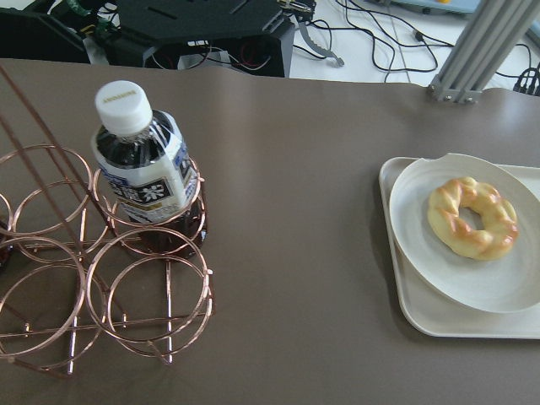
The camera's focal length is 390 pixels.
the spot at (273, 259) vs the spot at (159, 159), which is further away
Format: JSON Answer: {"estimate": "spot at (273, 259)"}
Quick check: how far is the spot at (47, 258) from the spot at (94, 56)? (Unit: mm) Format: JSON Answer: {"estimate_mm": 367}
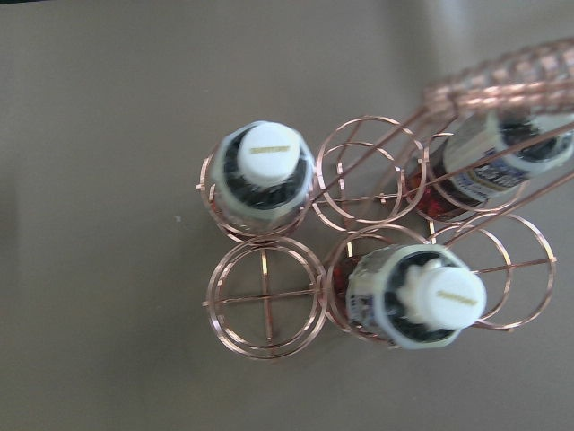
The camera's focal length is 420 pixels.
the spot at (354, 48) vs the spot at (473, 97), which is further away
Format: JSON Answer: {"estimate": "spot at (354, 48)"}
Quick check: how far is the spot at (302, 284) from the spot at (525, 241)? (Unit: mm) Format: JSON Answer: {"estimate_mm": 240}
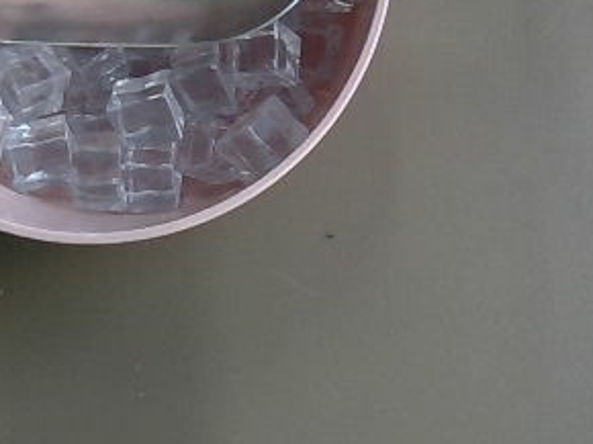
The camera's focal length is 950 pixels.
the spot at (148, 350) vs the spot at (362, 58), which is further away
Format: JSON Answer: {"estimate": "spot at (148, 350)"}
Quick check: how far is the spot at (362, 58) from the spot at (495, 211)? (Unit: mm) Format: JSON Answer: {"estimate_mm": 120}
